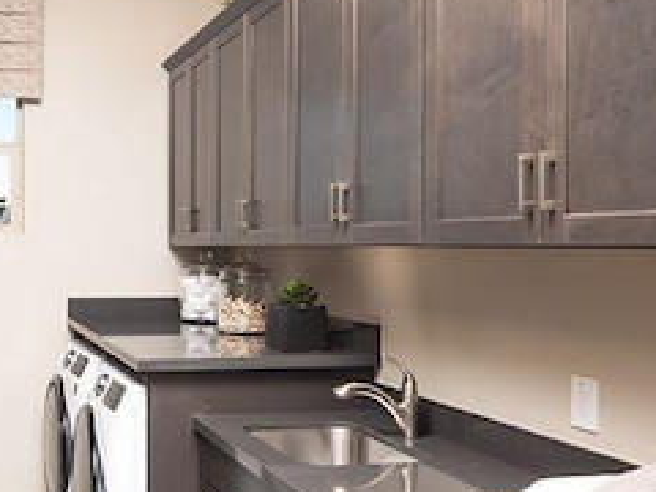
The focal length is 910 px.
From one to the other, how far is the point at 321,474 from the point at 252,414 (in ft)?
2.57

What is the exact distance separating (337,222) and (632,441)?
0.90 m

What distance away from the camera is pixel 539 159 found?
5.80ft

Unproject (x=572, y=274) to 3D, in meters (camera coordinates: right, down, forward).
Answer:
(0.52, 0.07, 2.20)

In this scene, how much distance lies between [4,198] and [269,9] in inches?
72.8

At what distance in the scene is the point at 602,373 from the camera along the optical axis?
6.83 feet

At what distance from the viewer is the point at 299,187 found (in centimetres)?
280

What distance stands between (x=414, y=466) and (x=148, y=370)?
0.88 metres

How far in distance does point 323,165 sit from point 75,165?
6.90 feet

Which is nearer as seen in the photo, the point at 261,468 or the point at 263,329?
the point at 261,468

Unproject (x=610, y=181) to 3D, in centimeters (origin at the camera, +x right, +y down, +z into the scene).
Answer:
(43, -10, 161)

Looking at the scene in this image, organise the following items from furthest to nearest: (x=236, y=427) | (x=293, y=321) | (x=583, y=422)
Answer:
(x=293, y=321) > (x=236, y=427) > (x=583, y=422)

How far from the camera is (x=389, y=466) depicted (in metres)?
2.19

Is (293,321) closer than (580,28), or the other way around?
(580,28)

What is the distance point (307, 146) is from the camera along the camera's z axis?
2752 millimetres

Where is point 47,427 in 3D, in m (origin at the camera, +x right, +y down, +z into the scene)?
(-1.26, 0.82, 3.92)

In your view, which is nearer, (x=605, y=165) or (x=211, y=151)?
(x=605, y=165)

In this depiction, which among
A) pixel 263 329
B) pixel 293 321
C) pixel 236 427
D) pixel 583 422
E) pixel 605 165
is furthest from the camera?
pixel 263 329

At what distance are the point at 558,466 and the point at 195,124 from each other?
237cm

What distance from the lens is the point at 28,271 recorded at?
4.23m

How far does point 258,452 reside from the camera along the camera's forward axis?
2254 millimetres

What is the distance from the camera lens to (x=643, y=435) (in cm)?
196

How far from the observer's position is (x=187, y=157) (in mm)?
4135
